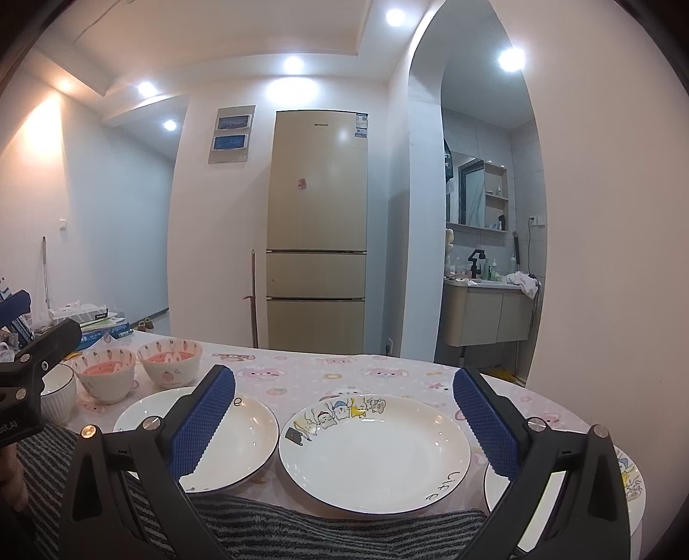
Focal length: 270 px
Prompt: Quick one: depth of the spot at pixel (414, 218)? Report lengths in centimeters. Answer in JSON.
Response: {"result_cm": 145.3}

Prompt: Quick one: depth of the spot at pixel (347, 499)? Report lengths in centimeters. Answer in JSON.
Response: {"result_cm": 19.1}

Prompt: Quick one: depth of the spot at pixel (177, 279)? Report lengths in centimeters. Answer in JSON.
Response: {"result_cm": 174.7}

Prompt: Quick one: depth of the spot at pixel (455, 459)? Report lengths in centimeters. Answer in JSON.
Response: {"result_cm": 23.0}

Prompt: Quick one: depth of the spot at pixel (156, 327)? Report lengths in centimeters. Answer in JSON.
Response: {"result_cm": 277.5}

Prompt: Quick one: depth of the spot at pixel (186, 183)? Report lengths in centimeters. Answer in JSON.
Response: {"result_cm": 166.4}

